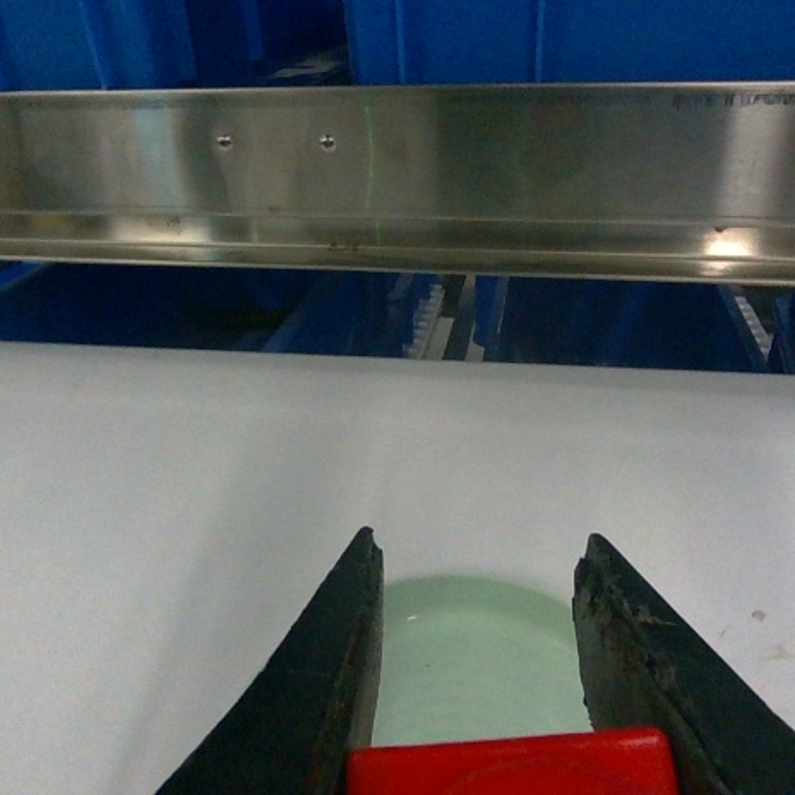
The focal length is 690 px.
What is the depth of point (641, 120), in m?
0.33
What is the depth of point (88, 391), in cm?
47.0
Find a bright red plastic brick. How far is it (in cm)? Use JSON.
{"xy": [514, 763], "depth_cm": 6.8}
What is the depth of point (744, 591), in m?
0.33
